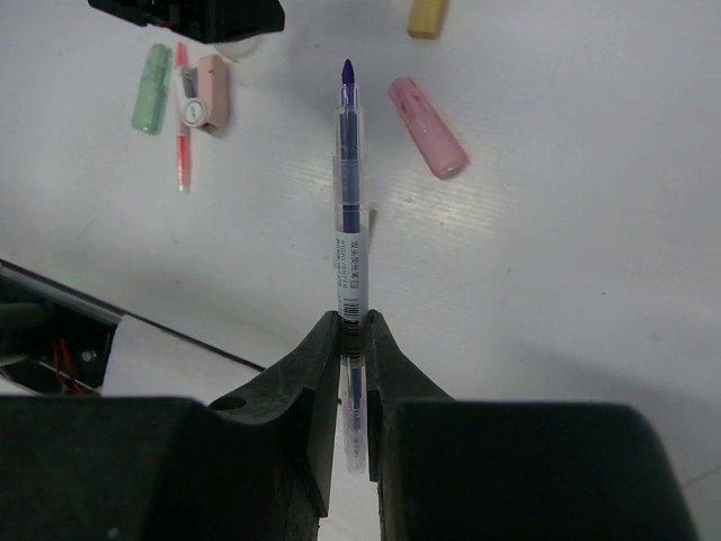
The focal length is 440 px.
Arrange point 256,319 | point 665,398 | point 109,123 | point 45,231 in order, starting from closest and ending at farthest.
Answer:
point 665,398 → point 256,319 → point 109,123 → point 45,231

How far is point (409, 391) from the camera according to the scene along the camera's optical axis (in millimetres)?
83

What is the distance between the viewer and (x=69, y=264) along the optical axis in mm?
478

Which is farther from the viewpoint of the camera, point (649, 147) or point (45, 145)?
point (45, 145)

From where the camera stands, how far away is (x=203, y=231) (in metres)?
0.414

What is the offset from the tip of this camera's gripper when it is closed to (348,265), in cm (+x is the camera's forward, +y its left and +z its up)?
(-1.4, 0.1, 2.0)

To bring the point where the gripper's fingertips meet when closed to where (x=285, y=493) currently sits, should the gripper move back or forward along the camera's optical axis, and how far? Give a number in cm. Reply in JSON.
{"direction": "back", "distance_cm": 9.0}

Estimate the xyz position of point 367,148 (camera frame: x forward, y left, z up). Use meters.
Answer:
(0.356, 0.002, 0.096)

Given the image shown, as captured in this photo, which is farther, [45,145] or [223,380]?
[45,145]

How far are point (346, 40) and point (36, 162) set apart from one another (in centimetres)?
39.1

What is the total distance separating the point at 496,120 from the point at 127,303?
38.9 cm

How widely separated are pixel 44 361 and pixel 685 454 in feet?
1.919

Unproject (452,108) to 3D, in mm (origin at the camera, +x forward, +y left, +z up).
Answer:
(332, -62, 119)

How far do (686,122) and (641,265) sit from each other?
0.095m

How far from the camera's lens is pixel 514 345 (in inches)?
12.41

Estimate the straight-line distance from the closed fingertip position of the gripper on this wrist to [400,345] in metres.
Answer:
0.202

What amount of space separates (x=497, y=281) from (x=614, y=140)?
0.400ft

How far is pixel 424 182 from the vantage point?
0.339 m

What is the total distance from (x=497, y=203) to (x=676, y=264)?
120mm

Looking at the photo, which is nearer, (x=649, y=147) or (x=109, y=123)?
(x=649, y=147)

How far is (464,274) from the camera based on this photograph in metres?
0.328

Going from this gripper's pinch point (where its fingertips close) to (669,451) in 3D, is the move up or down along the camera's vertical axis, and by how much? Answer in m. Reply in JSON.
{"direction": "down", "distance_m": 0.099}

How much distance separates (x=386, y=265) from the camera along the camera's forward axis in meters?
0.349

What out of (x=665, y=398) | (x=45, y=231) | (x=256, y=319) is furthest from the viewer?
(x=45, y=231)

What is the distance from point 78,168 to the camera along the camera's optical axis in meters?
0.474

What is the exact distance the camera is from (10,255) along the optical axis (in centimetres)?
51.4

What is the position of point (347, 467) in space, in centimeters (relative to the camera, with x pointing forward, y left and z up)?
(5.1, 0.3, -2.3)
